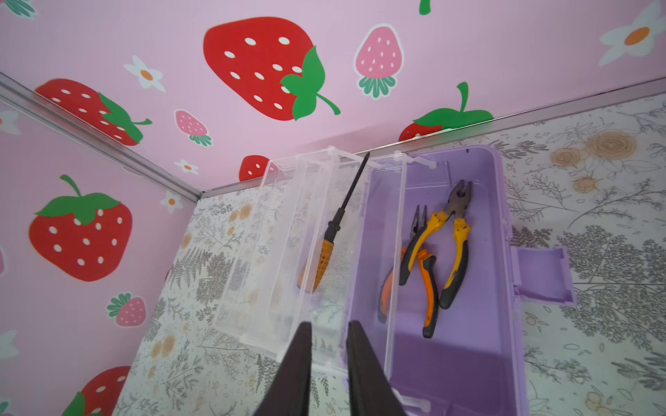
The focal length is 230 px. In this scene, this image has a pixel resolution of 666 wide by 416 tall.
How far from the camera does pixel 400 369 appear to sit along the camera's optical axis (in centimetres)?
27.9

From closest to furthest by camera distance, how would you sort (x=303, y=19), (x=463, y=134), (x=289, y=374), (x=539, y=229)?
(x=289, y=374) < (x=539, y=229) < (x=303, y=19) < (x=463, y=134)

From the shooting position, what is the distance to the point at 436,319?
282mm

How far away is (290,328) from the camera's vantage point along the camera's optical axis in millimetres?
255

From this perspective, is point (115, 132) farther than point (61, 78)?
Yes

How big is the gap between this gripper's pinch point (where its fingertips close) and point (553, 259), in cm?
24.0

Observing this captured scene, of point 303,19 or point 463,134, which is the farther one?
point 463,134

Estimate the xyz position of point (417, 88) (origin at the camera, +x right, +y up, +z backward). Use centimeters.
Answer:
(13.3, 16.3, -35.5)

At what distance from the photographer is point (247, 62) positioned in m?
0.36

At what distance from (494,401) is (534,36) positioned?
1.249ft

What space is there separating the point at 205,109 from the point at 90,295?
47.8 cm

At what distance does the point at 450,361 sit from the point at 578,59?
14.87 inches

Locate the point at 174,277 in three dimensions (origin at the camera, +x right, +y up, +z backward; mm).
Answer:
(-389, -177, -586)

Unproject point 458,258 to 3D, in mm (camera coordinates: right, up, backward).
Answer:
(155, -63, -281)

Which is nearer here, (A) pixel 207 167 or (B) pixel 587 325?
(B) pixel 587 325

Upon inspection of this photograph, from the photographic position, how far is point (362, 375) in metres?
0.07

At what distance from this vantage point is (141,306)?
60.3cm

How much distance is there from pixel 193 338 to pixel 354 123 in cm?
50.6

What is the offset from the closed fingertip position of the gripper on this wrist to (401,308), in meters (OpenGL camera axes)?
(0.096, -0.080, -0.214)

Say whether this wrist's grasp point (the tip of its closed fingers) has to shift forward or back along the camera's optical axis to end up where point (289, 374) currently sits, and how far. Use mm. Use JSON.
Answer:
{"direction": "back", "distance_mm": 28}

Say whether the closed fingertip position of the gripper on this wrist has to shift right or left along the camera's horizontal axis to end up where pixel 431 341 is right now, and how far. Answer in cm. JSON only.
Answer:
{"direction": "right", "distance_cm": 12.1}

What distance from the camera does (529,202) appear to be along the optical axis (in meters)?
0.29

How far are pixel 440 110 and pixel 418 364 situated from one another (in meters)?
0.34

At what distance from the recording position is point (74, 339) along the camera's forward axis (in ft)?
1.63

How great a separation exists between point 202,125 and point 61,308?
1.519ft

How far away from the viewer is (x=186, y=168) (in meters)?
0.64

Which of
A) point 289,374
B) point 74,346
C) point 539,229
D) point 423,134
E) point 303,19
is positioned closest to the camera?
point 289,374
